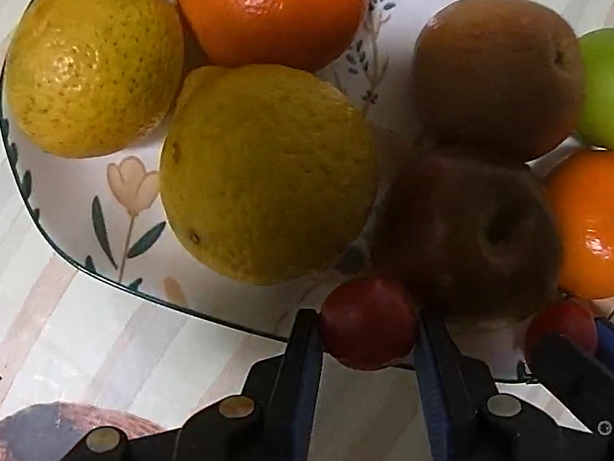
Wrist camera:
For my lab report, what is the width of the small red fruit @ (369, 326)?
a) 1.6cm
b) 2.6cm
b

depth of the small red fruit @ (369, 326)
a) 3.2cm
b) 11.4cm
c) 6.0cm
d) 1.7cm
b

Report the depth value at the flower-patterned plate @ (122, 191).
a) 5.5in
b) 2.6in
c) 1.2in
a

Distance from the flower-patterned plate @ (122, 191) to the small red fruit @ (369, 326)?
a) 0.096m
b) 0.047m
a

